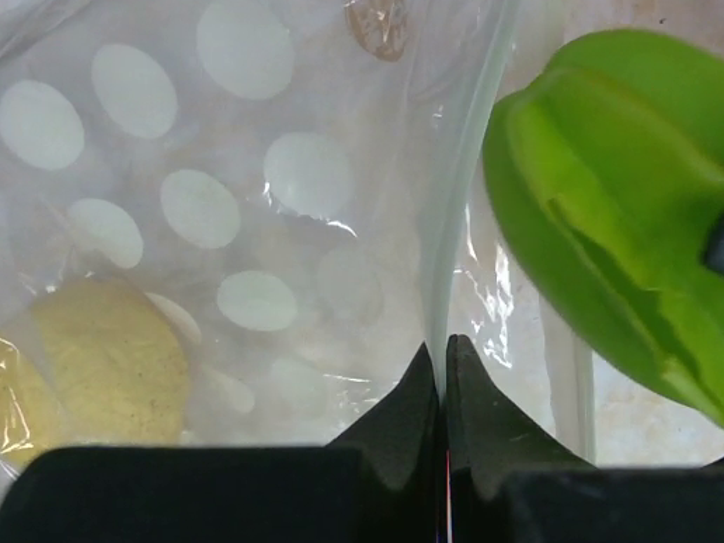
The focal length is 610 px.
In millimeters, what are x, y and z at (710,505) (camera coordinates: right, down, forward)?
(19, 13, 30)

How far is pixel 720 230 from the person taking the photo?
0.297ft

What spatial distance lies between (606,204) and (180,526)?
3.72 inches

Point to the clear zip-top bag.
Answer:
(194, 201)

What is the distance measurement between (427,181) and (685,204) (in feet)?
0.683

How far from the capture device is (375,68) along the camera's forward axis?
0.293 metres

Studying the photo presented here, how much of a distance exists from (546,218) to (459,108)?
19.8 cm

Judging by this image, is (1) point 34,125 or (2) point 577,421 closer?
(1) point 34,125

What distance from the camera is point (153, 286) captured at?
29.9cm

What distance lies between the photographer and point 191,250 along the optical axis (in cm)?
29.8

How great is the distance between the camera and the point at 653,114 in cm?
10.3

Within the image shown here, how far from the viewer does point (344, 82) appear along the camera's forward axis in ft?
0.958

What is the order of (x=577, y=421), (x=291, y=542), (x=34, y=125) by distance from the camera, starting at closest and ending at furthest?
(x=291, y=542)
(x=34, y=125)
(x=577, y=421)

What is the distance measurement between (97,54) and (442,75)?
0.155m

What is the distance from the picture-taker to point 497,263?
1.026 feet

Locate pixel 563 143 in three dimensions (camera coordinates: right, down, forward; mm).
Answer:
(39, -24, 112)

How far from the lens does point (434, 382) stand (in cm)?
11.1
